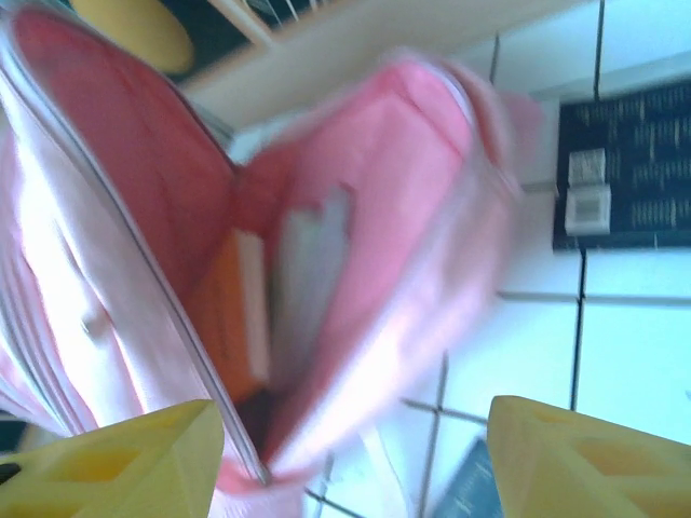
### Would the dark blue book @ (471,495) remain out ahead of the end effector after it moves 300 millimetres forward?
Nope

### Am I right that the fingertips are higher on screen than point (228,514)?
Yep

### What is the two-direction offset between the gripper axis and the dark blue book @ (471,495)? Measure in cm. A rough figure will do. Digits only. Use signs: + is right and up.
(+9, -21)

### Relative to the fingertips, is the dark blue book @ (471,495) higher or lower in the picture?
Lower

